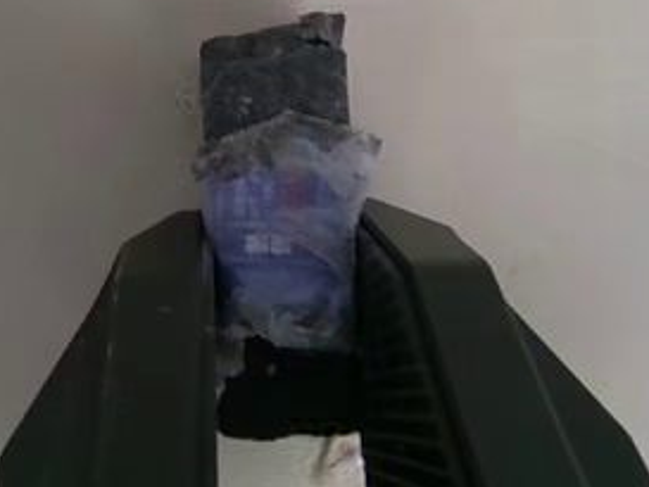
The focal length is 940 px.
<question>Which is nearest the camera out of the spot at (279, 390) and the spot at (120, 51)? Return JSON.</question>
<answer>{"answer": "spot at (279, 390)"}</answer>
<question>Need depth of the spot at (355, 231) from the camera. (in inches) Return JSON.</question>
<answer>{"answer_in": 3.5}</answer>
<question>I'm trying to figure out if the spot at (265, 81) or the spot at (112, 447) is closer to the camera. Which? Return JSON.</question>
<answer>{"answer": "spot at (112, 447)"}</answer>
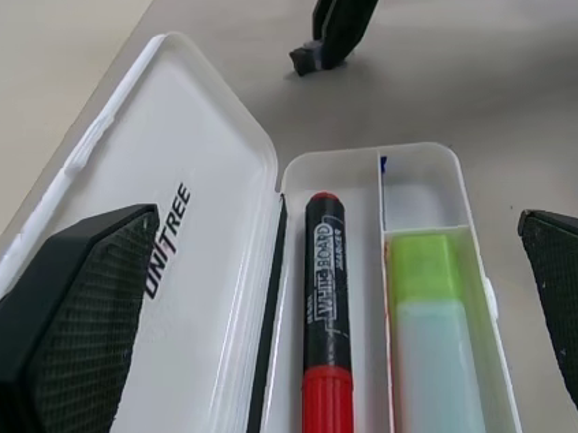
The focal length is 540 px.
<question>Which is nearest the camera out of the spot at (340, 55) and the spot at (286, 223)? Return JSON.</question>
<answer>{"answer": "spot at (286, 223)"}</answer>
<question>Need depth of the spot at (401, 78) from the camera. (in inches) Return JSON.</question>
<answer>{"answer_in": 13.4}</answer>
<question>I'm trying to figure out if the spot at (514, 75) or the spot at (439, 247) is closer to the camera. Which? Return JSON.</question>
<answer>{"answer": "spot at (439, 247)"}</answer>
